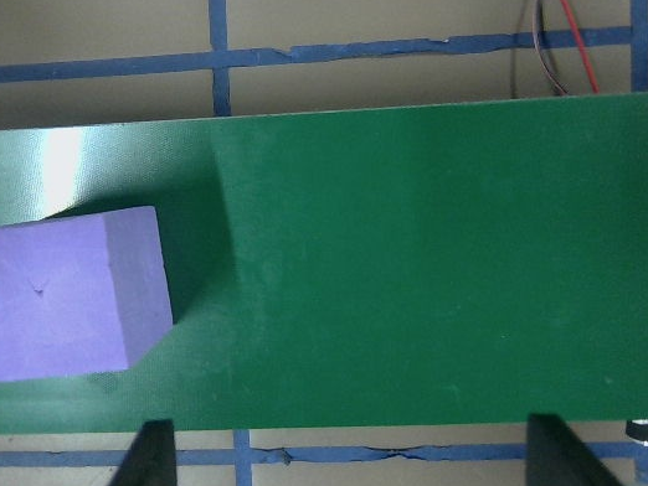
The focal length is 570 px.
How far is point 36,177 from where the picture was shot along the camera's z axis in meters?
0.272

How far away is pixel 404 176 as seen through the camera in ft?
0.873

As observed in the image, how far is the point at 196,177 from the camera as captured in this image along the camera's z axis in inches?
10.62

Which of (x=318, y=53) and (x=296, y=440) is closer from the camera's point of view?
(x=318, y=53)

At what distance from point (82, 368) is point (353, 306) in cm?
12.0

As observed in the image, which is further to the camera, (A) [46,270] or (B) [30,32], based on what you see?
(B) [30,32]

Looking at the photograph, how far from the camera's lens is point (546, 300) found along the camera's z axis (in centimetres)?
26.9

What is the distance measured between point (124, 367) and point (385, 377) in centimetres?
12.0

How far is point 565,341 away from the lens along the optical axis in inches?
10.64

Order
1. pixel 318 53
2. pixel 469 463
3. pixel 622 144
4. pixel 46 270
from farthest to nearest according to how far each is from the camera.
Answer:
pixel 469 463, pixel 318 53, pixel 622 144, pixel 46 270

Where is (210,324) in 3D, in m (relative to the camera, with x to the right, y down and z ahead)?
(-0.054, 0.039, 0.275)

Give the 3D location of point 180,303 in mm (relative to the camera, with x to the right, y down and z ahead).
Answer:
(-69, 29, 275)

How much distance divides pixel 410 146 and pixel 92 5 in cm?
21.0

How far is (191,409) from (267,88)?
7.15 inches

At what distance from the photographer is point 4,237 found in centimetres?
21.3

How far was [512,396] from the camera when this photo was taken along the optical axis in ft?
0.893

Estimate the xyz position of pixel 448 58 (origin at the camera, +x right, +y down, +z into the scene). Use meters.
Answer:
(0.071, -0.105, 0.326)

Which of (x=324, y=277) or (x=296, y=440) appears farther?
(x=296, y=440)

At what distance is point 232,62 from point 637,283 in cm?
24.1

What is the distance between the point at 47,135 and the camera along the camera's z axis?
26.9 cm

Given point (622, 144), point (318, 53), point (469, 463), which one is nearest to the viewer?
point (622, 144)

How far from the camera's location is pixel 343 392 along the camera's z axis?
0.901 feet

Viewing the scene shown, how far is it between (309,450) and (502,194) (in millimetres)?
201
